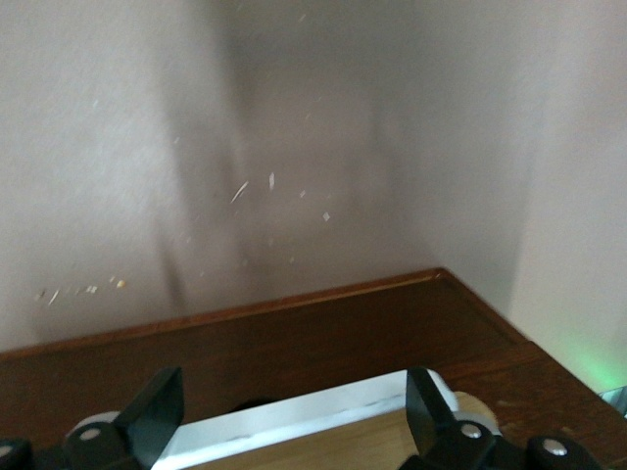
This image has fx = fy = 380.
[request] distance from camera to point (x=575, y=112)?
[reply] approx. 301 millimeters
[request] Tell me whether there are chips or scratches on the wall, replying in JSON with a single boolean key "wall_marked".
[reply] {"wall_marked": true}
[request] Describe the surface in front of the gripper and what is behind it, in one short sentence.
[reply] A dark brown wooden surface stands against a scuffed, pale wall.
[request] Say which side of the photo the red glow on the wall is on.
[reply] The glow is green, on the right.
